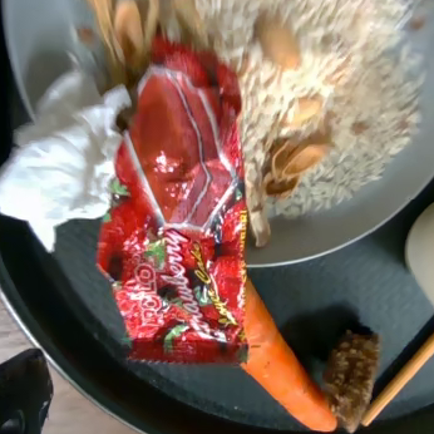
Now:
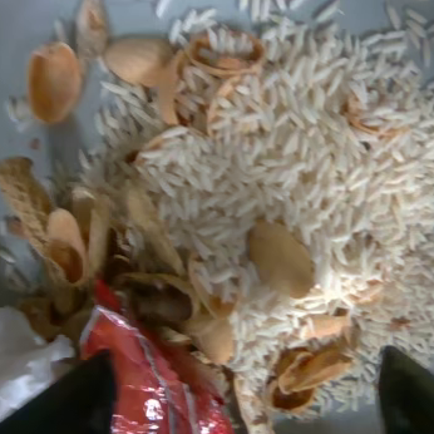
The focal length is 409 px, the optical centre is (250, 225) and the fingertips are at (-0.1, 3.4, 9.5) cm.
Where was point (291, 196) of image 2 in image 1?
out of view
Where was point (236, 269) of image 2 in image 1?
[247, 45]
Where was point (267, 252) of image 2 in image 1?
[269, 32]
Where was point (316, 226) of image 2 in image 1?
[301, 22]
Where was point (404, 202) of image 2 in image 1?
[364, 19]
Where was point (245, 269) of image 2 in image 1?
[253, 45]
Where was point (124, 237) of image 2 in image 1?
[166, 31]
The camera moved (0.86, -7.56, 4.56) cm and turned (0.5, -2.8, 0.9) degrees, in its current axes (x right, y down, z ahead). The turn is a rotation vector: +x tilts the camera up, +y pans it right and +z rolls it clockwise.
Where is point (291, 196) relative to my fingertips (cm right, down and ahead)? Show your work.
Same point in image 1: out of view, so can't triangulate
Estimated depth: about 10.6 cm
Right of the camera = (x - centre x) * depth / focal length = (291 - 250) * 10.6 / 409 = 1.1 cm
Down from the camera = (y - centre y) * depth / focal length = (196 - 225) * 10.6 / 409 = -0.8 cm
Offset = (right, down, depth) - fingertips = (1.1, -0.8, 10.6) - (-0.1, 3.4, 9.5) = (1.2, -4.2, 1.1) cm
Would closing now pinch that exact spot? no
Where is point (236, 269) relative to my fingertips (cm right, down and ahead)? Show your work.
Same point in image 1: (247, 45)
Lens distortion: small
Without the rotation = (247, 45) rotated by (-0.5, 2.8, -0.9) degrees = (264, 49)
Shift in y = 49 - 269 = -220 px
Pixels from centre = 49 - 225 = -176 px
Depth = (focal length * move down - pixels from centre * move ahead) / shift = (409 * (-7.56) - (-176) * 4.56) / (-220) = (-3092.04 - (-802.56)) / (-220) = -2289.48 / (-220) = 10.4 cm
Right of the camera = (x - centre x) * depth / focal length = (236 - 250) * 10.4 / 409 = -0.4 cm
Down from the camera = (y - centre y) * depth / focal length = (269 - 225) * 10.4 / 409 = 1.1 cm
Offset = (right, down, depth) - fingertips = (-0.4, 1.1, 10.4) - (-0.1, 3.4, 9.5) = (-0.3, -2.3, 0.9) cm
Would closing now pinch that exact spot? no
